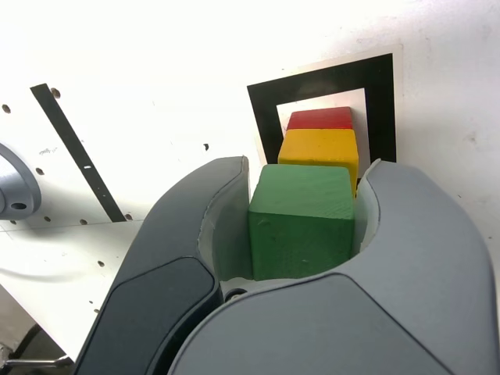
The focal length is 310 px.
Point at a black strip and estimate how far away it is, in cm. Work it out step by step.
Pixel: (48, 101)
Endpoints: (37, 85), (120, 221)
Apparent span = sqrt((120 - 37)**2 + (221 - 85)**2) = 159 px
True span ~ 14.8 cm
Depth = focal length * true span / apparent span = 310 * 14.8 / 159 = 28.9 cm
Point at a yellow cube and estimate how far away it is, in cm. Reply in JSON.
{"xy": [332, 148], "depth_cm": 16.4}
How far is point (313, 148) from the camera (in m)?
0.17
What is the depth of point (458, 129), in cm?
20.5
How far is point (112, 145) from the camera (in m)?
0.28
